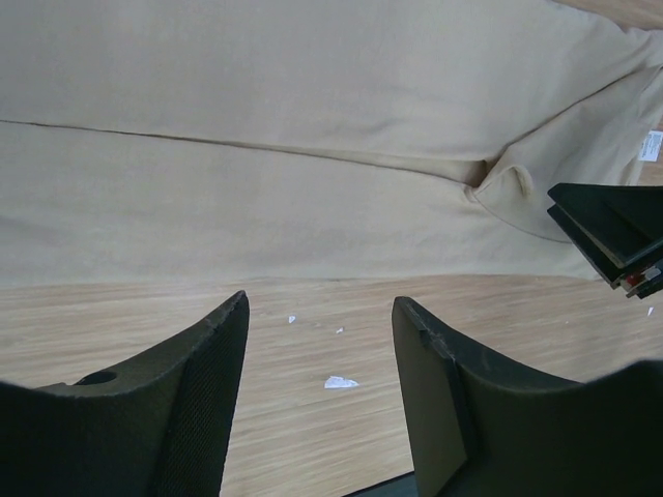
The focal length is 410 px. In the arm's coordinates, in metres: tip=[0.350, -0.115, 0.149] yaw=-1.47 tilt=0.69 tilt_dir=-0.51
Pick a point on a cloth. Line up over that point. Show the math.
Cloth: at (498, 100)
Where the gripper would land: (235, 218)
Error right in the picture ≈ 0.214 m
Error up in the picture ≈ 0.075 m
Picture right, in the arm's axes = (cos(yaw), sin(yaw)) = (cos(-1.47), sin(-1.47)) = (0.101, -0.995)
Picture up, in the arm's axes = (-sin(yaw), cos(yaw)) = (0.995, 0.101)
Move = error right · picture right + error up · picture up = 0.214 · (0.101, -0.995) + 0.075 · (0.995, 0.101) = (0.096, -0.205) m
Goal = tip + move = (0.350, -0.115) + (0.096, -0.205) = (0.446, -0.320) m
Length of the move = √(0.096² + (-0.205)²) = 0.226 m
Already lined up (within 0.02 m)? 0.226 ≥ 0.02, so no
